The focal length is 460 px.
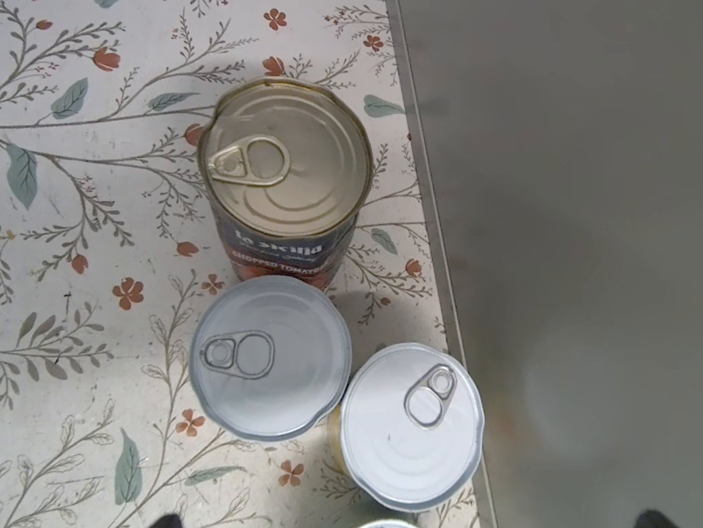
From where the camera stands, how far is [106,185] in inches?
11.91

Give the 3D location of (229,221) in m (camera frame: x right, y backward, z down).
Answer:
(-0.050, -0.202, -0.016)

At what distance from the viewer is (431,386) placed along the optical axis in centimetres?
23.1

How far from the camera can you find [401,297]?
30.7cm

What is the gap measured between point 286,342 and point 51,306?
144mm

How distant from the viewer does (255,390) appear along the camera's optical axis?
220 millimetres

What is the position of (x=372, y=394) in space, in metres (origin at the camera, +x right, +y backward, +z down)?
(0.012, -0.227, 0.061)

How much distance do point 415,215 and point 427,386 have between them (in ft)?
0.432

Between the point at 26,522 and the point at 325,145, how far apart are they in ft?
0.751

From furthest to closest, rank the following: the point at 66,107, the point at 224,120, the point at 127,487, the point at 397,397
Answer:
the point at 66,107 > the point at 127,487 > the point at 397,397 > the point at 224,120

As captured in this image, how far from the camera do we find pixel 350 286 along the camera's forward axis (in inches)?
11.97

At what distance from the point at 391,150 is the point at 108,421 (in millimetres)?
237

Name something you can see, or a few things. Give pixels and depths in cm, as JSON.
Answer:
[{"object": "taller dark tomato can", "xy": [286, 173], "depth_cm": 20.4}]

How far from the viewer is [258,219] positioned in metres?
0.198

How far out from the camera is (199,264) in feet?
0.967

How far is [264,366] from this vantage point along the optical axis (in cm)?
22.3

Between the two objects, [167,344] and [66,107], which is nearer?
[167,344]

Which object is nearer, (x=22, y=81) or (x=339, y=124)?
(x=339, y=124)
